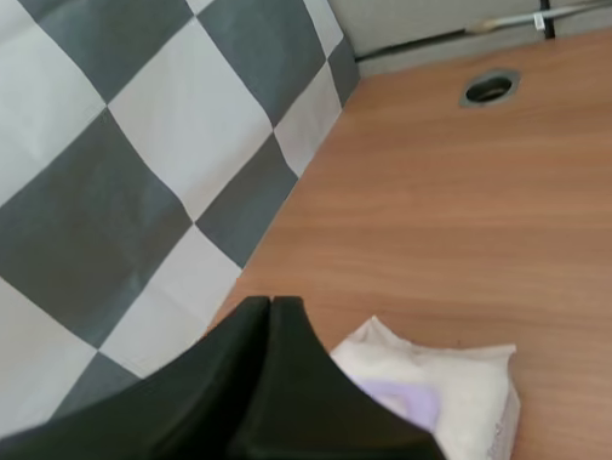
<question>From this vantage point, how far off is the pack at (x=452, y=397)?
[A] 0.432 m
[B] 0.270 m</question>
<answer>B</answer>
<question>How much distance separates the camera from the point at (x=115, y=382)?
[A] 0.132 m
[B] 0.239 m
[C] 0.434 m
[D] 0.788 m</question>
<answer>C</answer>
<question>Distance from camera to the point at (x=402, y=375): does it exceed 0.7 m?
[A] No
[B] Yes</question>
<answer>A</answer>
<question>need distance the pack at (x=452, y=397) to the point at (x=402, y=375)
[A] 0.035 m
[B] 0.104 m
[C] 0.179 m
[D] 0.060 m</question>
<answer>A</answer>
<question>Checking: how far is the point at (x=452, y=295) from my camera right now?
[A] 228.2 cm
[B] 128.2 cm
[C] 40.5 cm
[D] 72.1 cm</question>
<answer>C</answer>
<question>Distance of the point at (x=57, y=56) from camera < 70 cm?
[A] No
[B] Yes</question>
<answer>B</answer>
